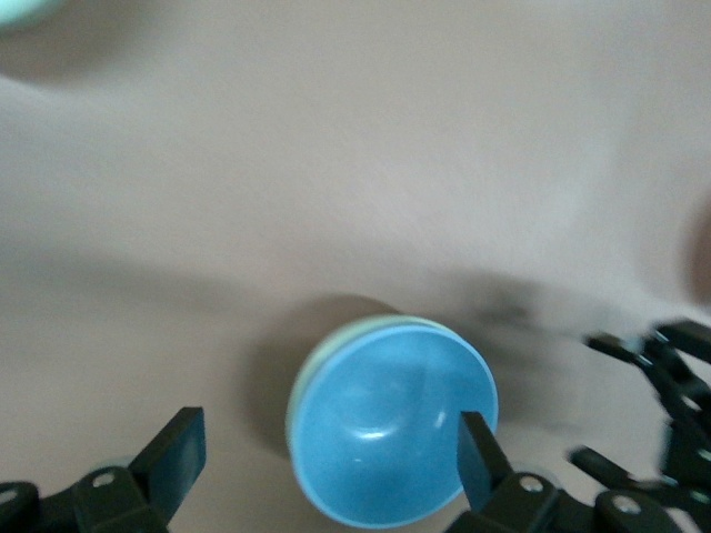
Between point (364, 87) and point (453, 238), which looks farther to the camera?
point (453, 238)

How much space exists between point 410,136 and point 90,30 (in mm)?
197

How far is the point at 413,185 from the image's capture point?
303 mm

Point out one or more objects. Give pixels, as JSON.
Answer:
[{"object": "green bowl", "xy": [297, 384]}]

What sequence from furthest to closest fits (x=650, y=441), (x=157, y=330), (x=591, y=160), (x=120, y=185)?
(x=650, y=441)
(x=591, y=160)
(x=157, y=330)
(x=120, y=185)

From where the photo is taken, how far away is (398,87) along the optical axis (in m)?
0.29

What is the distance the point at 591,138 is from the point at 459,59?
126 millimetres

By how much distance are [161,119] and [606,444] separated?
45.8cm

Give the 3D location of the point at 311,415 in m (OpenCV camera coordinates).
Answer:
(-0.031, 0.094, 0.278)

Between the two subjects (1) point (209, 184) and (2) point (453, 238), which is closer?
(1) point (209, 184)

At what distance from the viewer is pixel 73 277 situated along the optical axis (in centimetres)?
25.9

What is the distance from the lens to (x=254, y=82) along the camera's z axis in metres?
0.26

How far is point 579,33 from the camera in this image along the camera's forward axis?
0.31m

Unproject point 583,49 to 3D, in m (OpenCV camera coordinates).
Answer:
(0.166, -0.164, 0.316)

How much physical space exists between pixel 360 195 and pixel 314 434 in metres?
0.16

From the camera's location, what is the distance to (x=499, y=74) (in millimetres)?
303

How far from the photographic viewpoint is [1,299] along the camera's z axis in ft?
0.82

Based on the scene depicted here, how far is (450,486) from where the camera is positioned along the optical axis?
11.20 inches
